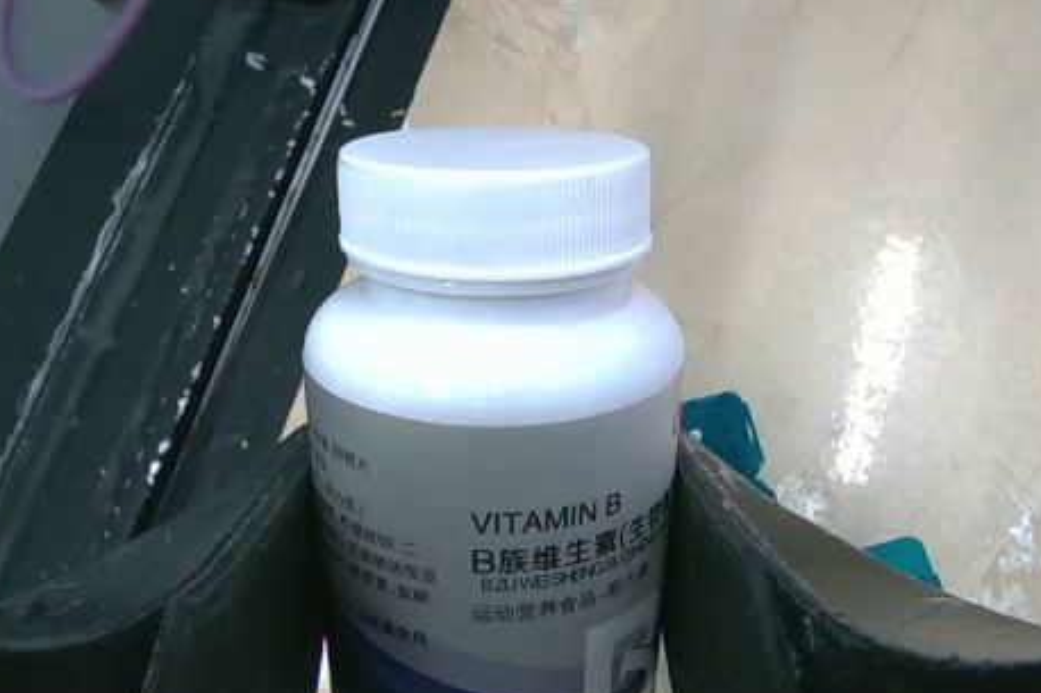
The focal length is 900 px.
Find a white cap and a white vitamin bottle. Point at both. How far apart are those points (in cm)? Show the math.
White cap: at (464, 205), depth ~ 9.6 cm
White vitamin bottle: at (494, 371), depth ~ 9.8 cm
Difference in the image plane ~ 1.8 cm
Depth difference = 9.8 - 9.6 = 0.2 cm
Distance = sqrt(difference in the image plane**2 + depth difference**2) = sqrt(1.8**2 + 0.2**2) = 1.8 cm
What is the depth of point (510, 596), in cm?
10.5
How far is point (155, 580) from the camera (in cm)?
8.2
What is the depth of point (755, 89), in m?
0.347
